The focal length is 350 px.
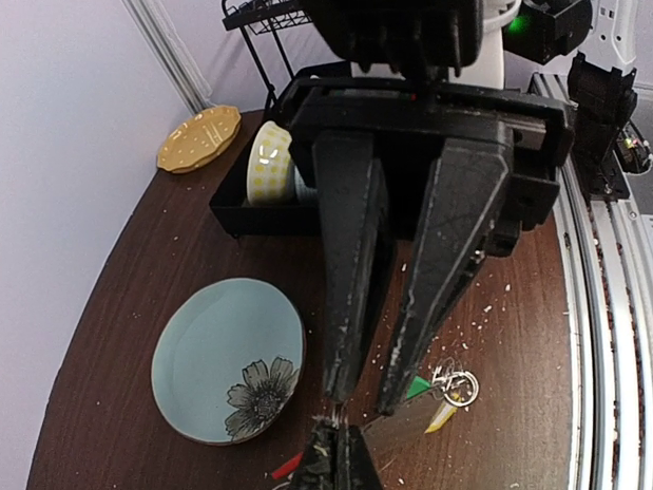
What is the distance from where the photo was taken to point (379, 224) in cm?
10.3

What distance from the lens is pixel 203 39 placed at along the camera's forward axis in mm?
635

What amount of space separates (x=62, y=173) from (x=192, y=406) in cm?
43.9

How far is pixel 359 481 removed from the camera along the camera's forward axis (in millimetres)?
62

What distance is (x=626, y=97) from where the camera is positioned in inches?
10.94

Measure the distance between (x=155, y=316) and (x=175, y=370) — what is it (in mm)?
108

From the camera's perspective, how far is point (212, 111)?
0.711m

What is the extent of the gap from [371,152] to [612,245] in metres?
0.385

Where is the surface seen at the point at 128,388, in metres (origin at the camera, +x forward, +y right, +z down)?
(0.396, -0.265, 0.187)

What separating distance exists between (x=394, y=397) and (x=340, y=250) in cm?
4.3

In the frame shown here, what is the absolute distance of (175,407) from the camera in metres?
0.344

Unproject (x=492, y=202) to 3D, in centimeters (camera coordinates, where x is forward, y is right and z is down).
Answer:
(8.5, 4.3, -1.1)

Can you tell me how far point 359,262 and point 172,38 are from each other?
2.555ft

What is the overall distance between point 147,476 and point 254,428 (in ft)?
0.557

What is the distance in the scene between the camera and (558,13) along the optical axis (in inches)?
4.98

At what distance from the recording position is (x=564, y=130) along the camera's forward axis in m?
0.088

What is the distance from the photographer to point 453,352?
317 mm

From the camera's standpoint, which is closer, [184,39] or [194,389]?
[194,389]

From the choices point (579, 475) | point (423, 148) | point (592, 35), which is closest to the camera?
point (423, 148)

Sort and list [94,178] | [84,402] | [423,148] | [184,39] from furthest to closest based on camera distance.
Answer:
[184,39]
[94,178]
[84,402]
[423,148]

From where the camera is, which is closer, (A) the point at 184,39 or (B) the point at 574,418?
(B) the point at 574,418

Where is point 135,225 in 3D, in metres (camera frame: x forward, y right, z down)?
(0.592, -0.352, -0.038)

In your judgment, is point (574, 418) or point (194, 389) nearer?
point (574, 418)
